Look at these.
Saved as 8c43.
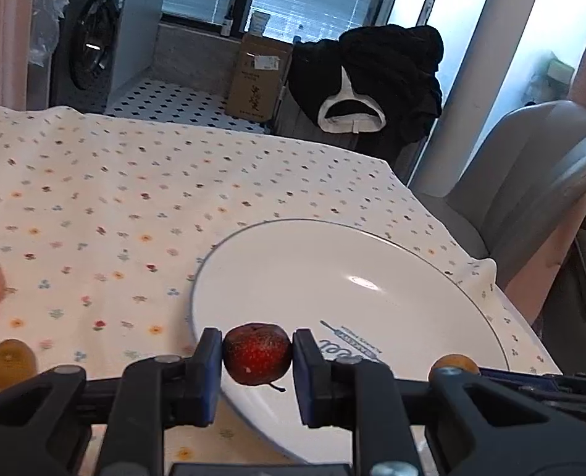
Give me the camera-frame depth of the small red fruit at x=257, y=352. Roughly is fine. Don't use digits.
Thirteen centimetres

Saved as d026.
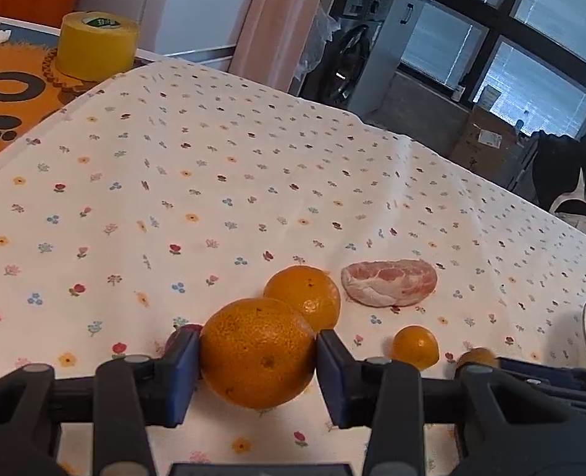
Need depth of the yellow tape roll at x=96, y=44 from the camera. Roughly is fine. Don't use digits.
Thirty-six centimetres

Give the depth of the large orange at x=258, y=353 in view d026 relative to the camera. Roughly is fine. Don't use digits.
Fourteen centimetres

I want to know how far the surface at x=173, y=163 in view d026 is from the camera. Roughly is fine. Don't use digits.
Thirty-two centimetres

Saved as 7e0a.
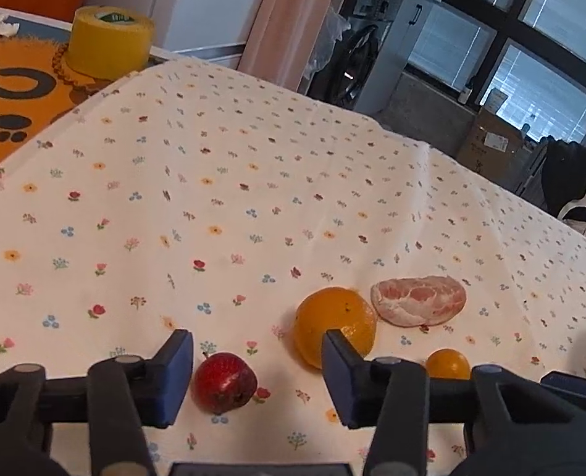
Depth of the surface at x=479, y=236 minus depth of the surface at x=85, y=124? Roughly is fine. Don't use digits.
Eleven centimetres

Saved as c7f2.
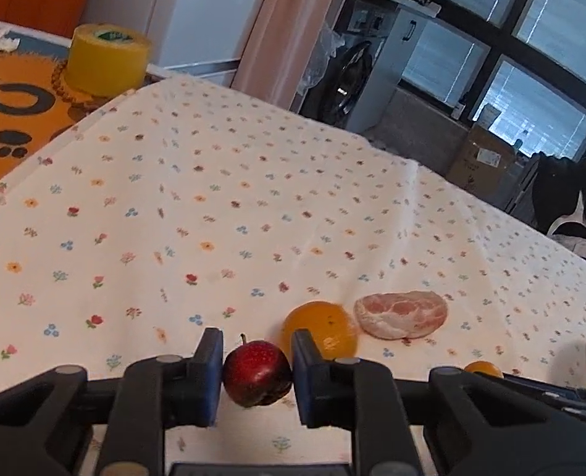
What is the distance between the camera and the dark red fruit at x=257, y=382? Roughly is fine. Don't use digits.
Thirteen centimetres

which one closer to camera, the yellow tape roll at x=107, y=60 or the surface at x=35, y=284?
The surface at x=35, y=284

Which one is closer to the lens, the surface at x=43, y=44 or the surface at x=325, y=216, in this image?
The surface at x=325, y=216

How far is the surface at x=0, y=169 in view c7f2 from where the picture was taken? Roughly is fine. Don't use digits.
Twenty-five centimetres

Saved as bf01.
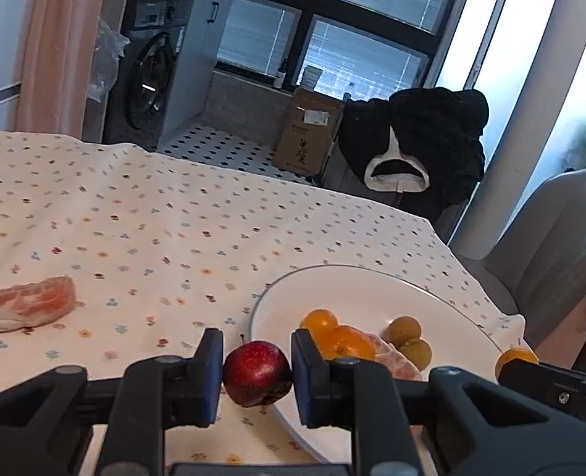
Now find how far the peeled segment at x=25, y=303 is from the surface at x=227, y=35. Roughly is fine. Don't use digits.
Two hundred seventy-seven centimetres

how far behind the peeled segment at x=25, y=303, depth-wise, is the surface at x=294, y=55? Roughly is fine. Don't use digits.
Two hundred forty-three centimetres

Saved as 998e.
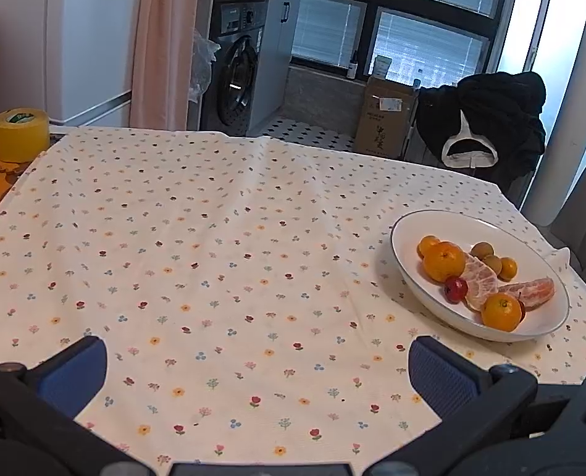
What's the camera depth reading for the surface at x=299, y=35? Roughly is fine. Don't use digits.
Two hundred eighty-six centimetres

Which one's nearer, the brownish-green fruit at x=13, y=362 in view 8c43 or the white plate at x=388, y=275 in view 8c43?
The brownish-green fruit

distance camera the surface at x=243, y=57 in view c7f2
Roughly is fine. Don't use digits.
One hundred fourteen centimetres

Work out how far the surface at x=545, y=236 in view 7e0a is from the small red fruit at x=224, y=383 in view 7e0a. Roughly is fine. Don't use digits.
Forty-five centimetres

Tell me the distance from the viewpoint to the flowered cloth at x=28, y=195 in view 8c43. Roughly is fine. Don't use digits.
Thirty-two centimetres

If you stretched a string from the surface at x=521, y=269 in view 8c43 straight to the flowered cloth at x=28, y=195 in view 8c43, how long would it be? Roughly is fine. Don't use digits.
One hundred seven centimetres

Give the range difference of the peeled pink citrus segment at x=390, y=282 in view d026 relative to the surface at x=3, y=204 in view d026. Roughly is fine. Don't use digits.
Five centimetres

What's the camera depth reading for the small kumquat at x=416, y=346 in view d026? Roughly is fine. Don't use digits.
Twenty-three centimetres

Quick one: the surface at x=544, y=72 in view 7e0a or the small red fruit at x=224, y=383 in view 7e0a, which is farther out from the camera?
The surface at x=544, y=72 in view 7e0a

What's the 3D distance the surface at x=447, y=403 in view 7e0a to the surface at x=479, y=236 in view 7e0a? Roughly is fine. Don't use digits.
Thirty-two centimetres

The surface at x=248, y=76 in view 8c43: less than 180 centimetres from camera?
No

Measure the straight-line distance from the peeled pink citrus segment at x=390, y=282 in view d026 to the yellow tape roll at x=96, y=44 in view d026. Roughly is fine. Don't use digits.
Thirty-two centimetres

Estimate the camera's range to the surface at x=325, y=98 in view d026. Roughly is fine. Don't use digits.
One hundred eighty-six centimetres

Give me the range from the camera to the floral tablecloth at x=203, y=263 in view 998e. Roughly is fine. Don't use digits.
Forty-two centimetres

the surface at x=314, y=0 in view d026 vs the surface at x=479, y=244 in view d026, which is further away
The surface at x=314, y=0 in view d026

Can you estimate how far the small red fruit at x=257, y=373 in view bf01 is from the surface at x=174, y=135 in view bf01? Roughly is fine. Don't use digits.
Two hundred forty-four centimetres

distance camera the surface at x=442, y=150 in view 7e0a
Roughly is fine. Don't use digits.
Two hundred sixty-nine centimetres

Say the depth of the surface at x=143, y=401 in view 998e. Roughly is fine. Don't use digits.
Twenty-eight centimetres

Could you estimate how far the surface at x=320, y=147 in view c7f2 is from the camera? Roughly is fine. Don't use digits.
Forty-seven centimetres

